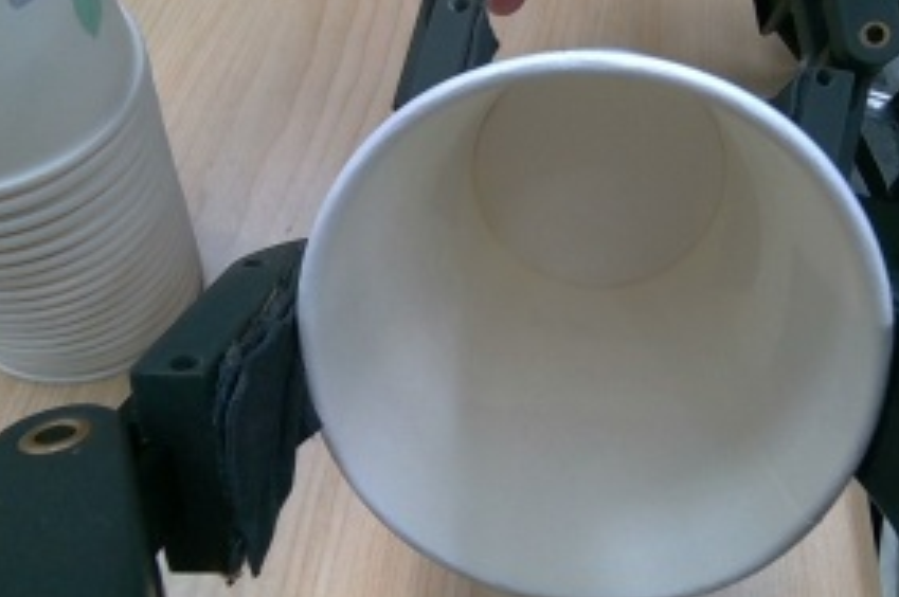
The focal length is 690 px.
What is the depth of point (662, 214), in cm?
12.4
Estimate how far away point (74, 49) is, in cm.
13.2
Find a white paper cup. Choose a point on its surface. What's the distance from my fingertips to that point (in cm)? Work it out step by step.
Where the fingertips would meet: at (547, 288), depth ≈ 11.2 cm
White paper cup: at (595, 312), depth ≈ 13.3 cm
Ahead = object depth - fingertip depth = 13.3 - 11.2 = 2.1 cm
Right of the fingertips ≈ 1.1 cm
Down from the fingertips ≈ 0.5 cm
Total distance = sqrt(ahead^2 + right^2 + down^2) = sqrt(2.1^2 + 1.1^2 + 0.5^2) = 2.4 cm
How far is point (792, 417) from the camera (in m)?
0.088
